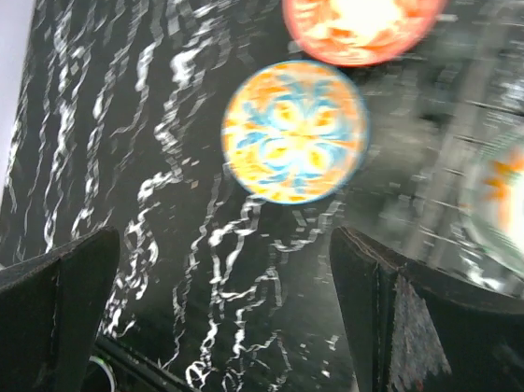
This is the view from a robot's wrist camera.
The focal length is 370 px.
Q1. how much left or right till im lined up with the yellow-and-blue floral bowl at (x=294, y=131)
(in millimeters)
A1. 60 to the right

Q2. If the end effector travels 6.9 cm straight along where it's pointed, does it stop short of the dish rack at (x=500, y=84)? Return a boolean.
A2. True

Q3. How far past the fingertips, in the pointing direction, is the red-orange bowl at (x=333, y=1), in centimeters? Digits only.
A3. 24.9

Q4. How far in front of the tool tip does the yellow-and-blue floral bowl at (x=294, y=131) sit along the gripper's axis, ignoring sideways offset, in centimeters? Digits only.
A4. 18.7

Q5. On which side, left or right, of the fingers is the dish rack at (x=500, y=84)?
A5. right

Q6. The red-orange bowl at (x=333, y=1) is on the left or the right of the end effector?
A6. right

